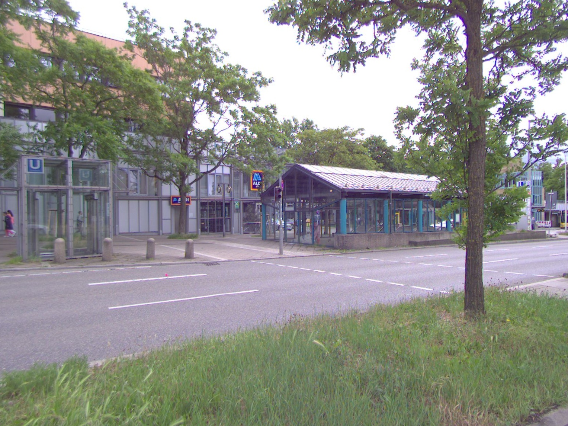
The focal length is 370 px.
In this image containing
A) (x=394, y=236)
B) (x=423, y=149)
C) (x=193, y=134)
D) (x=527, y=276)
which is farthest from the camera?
(x=193, y=134)

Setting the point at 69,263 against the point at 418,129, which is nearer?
the point at 418,129

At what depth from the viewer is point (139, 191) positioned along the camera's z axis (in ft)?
92.7

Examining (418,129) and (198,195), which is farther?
(198,195)

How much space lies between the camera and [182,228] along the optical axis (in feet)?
102

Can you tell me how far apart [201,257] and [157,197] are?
1712cm

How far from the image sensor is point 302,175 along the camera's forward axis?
76.4ft

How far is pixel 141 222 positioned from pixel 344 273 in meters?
22.6

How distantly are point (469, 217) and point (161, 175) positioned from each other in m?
24.2

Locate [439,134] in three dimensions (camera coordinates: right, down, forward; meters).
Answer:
(2.10, -1.02, 5.02)

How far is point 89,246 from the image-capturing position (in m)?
14.3

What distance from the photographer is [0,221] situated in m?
22.8

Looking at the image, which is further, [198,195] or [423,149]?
[198,195]

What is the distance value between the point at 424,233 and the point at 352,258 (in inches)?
448

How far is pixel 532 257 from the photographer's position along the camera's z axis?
1362 centimetres

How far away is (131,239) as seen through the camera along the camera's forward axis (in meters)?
21.1

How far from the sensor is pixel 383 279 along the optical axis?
28.7 feet

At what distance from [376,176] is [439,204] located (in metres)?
19.1

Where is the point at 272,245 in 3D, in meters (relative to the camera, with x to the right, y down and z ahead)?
(-0.63, 1.63, 19.21)

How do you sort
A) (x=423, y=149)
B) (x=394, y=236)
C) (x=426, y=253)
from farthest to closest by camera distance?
(x=394, y=236) → (x=426, y=253) → (x=423, y=149)

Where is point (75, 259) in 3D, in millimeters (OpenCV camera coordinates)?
(-7053, 1525, 12174)

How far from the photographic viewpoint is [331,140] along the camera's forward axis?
30401 millimetres

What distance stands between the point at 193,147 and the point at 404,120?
22877 millimetres
